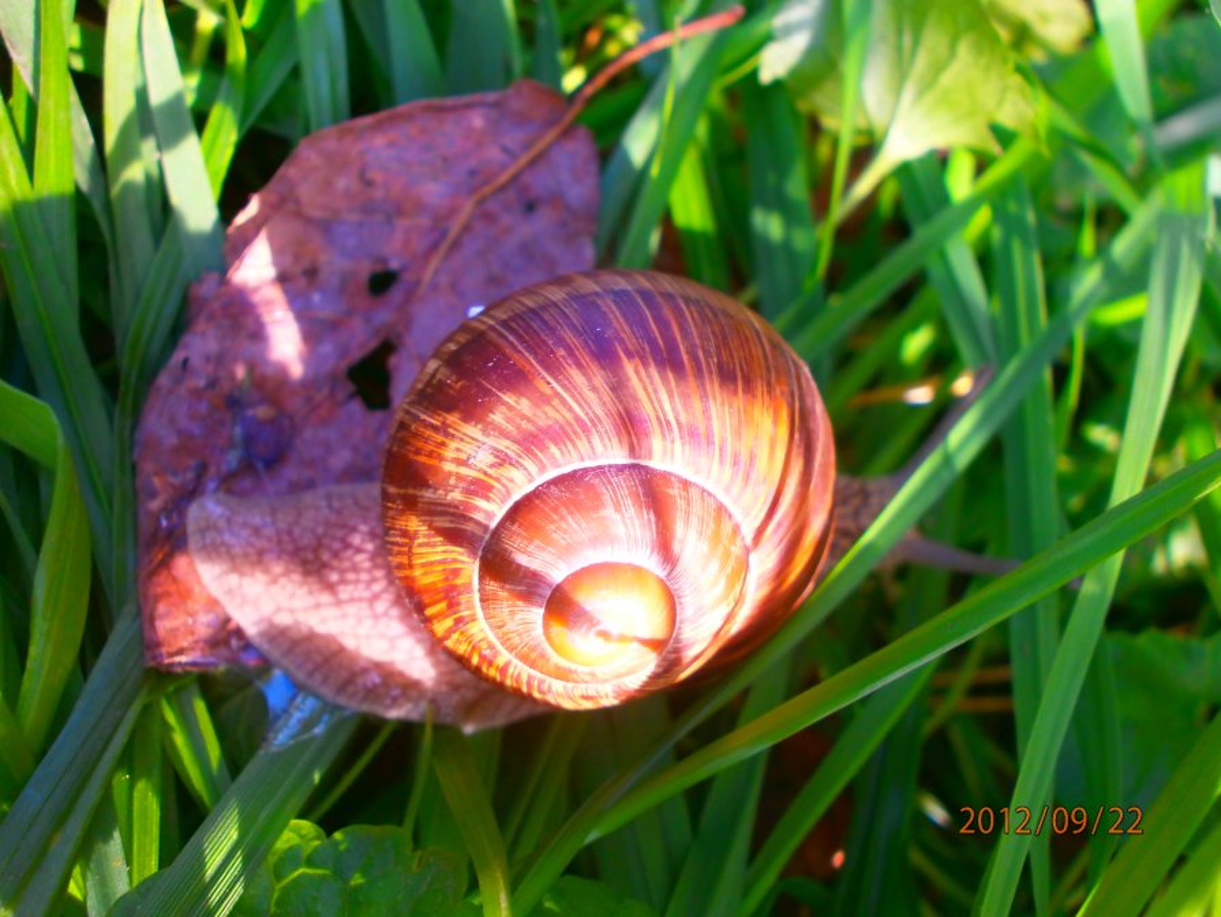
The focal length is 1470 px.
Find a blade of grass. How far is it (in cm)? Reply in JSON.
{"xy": [898, 264], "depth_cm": 12.7}
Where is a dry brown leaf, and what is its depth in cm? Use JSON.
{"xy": [341, 315], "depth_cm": 12.1}
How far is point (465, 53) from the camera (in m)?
0.129
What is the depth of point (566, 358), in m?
0.103
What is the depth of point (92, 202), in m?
0.118
